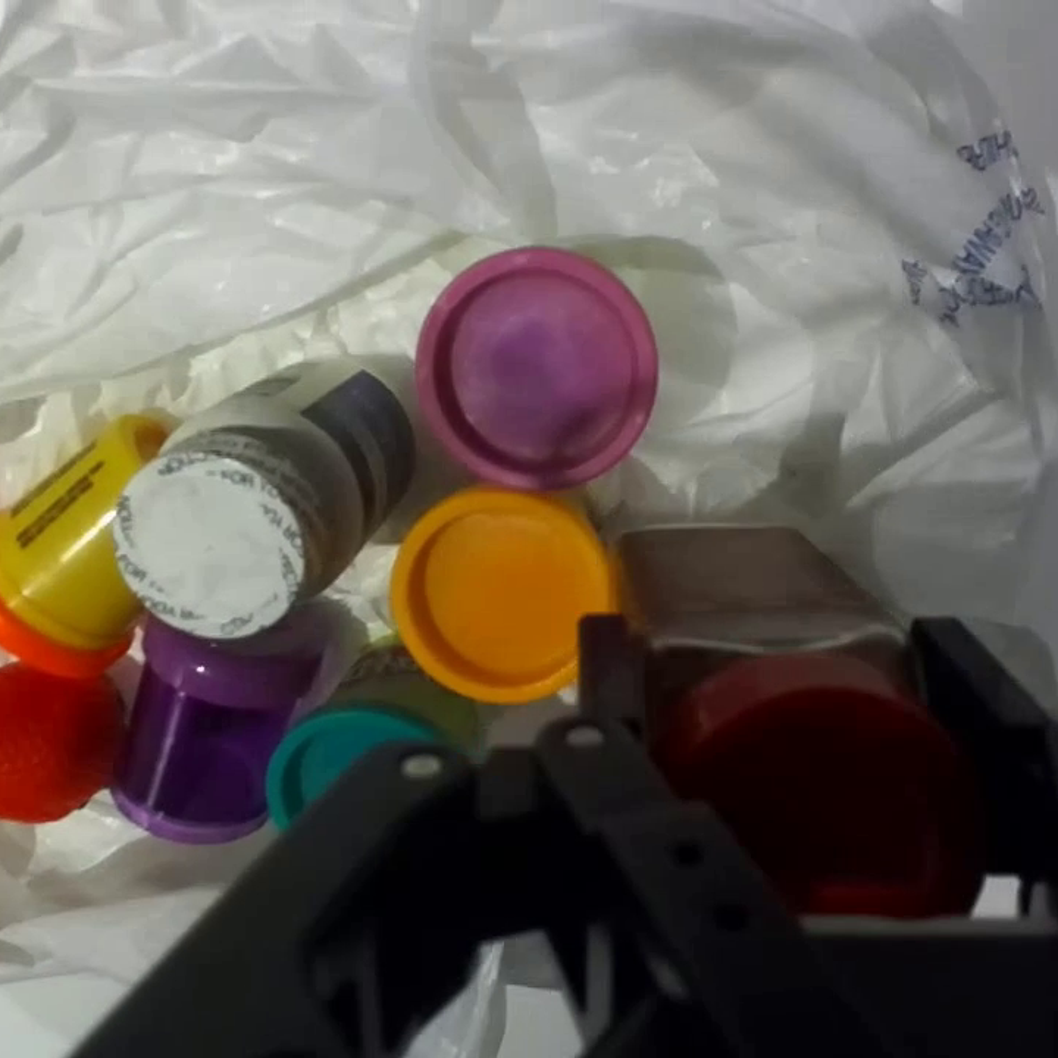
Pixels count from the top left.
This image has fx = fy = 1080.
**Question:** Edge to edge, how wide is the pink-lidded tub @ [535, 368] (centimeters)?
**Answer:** 5.0

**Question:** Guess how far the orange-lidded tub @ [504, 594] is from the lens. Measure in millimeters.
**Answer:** 243

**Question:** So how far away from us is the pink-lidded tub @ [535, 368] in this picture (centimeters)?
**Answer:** 22.6

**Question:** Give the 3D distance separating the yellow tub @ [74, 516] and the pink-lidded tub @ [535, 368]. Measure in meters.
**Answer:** 0.121

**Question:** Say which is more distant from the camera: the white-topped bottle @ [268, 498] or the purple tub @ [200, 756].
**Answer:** purple tub

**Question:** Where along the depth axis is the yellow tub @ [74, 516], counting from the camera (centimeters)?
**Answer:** 25.9

